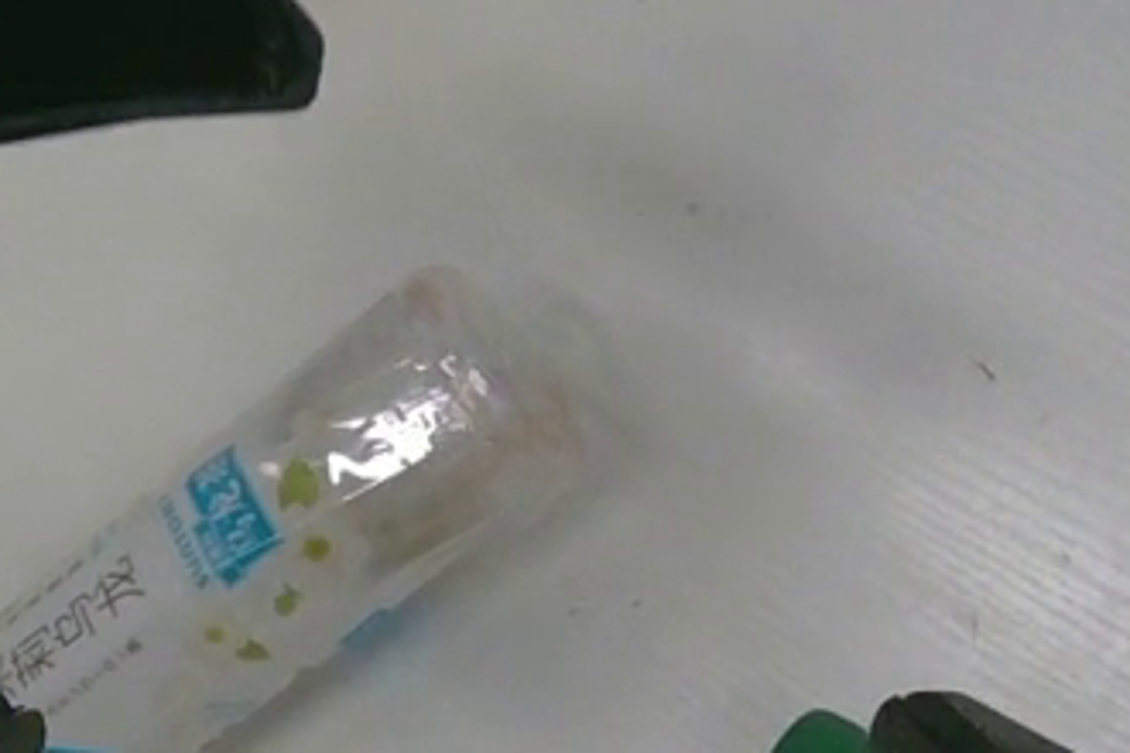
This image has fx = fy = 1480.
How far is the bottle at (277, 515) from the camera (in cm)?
37.1
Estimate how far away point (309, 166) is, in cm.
45.8
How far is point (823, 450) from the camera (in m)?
0.367
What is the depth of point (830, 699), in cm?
35.1
